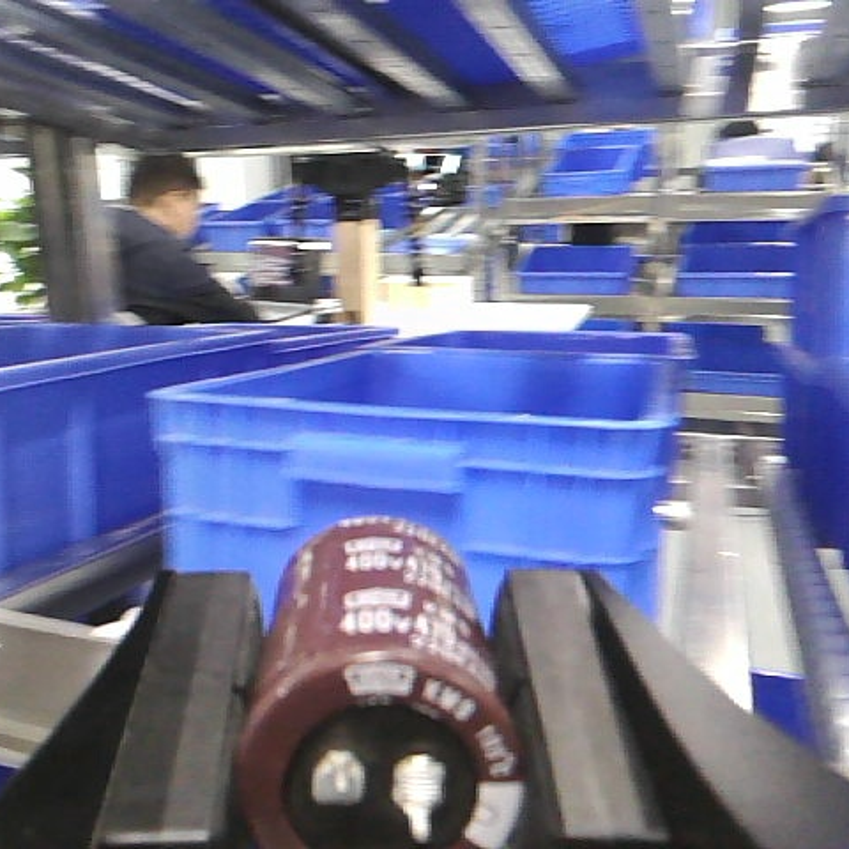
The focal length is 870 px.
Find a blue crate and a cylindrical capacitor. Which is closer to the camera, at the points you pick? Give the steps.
Blue crate: at (529, 455), depth ≈ 45.3 cm
Cylindrical capacitor: at (381, 734), depth ≈ 9.8 cm
Depths: 9.8 < 45.3
Closer: cylindrical capacitor
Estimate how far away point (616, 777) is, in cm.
8.4
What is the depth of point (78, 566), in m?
0.674
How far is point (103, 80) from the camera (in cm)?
113.3
